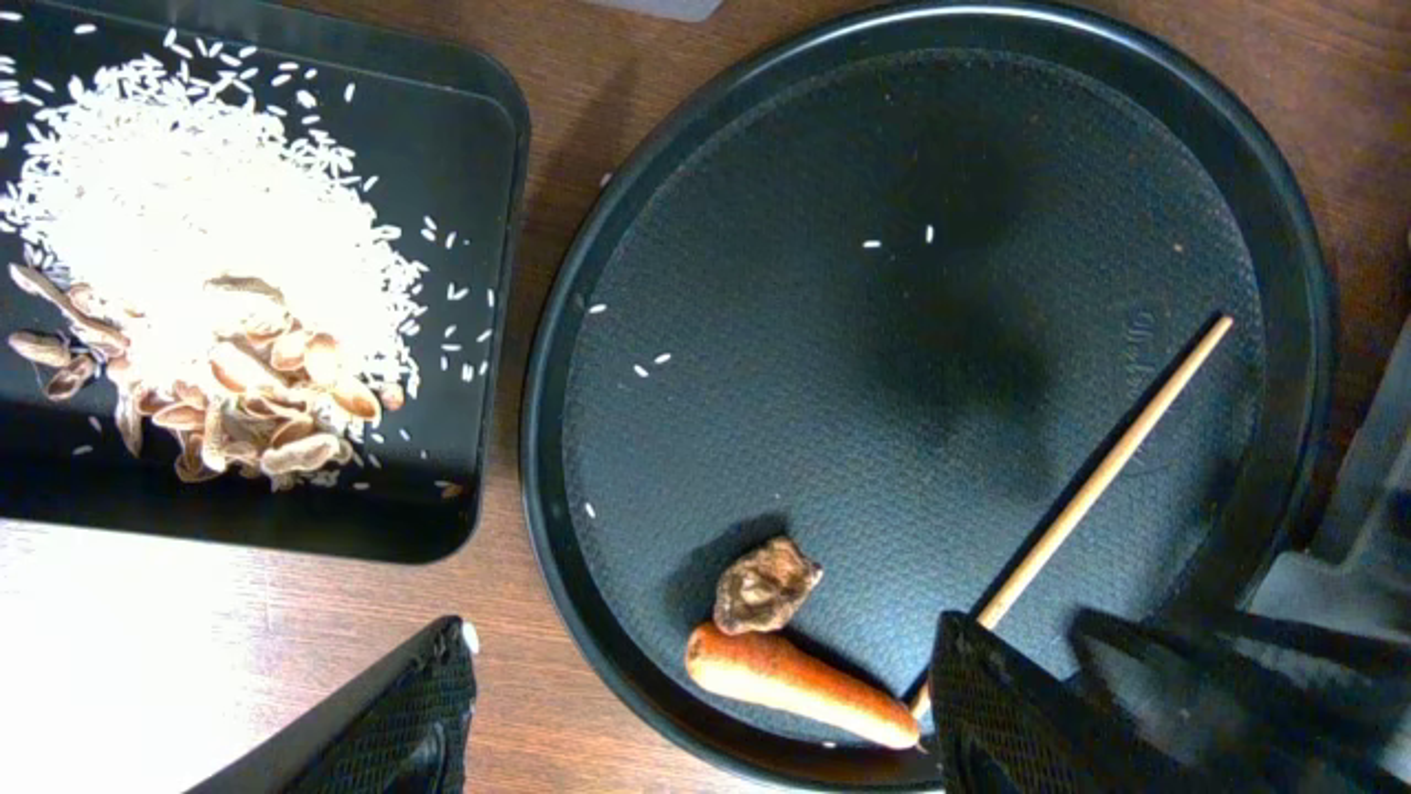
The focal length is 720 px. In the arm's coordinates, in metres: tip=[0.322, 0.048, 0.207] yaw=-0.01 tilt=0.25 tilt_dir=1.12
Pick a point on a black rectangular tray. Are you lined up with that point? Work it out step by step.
Black rectangular tray: pixel (433, 120)
Spot straight below the gripper: (649, 364)
Offset right in the picture ≈ -0.082 m
Offset up in the picture ≈ 0.095 m
Picture right, in the arm's axes = (cos(yaw), sin(yaw)) = (cos(-0.01), sin(-0.01)) = (1.000, -0.010)
Picture up, in the arm's axes = (-sin(yaw), cos(yaw)) = (0.010, 1.000)
Move = offset right · picture right + offset up · picture up = -0.082 · (1.000, -0.010) + 0.095 · (0.010, 1.000) = (-0.081, 0.096) m
New position = tip + move = (0.322, 0.048) + (-0.081, 0.096) = (0.241, 0.144) m
Length of the move = √((-0.081)² + 0.096²) = 0.126 m
Lined up (within 0.02 m)? 0.126 ≥ 0.02, so no
